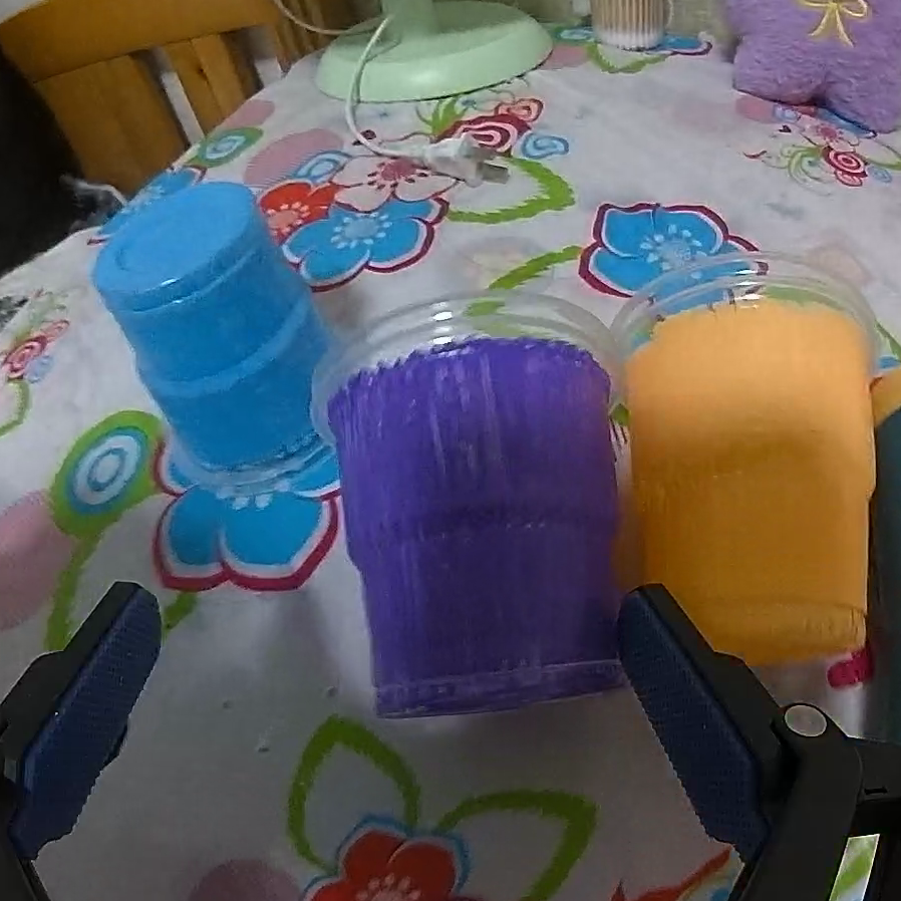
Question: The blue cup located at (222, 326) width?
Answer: Around 0.057 m.

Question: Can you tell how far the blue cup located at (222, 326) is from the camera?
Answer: Around 0.161 m.

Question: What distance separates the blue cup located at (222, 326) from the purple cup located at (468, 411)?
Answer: Around 0.078 m.

